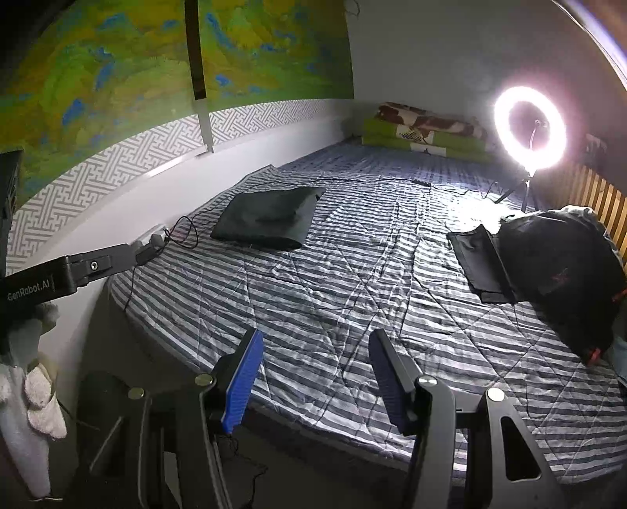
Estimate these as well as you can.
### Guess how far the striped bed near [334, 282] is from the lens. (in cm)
Somewhere near 47.9 cm.

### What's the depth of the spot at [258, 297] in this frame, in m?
Roughly 0.461 m from the viewpoint.

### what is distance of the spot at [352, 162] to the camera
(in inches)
About 46.2 in.

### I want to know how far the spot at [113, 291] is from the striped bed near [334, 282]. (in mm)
My estimate is 640 mm.

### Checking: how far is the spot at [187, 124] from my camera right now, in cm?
The camera is 63.6 cm from the spot at [187, 124].

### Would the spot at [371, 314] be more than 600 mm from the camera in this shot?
No.

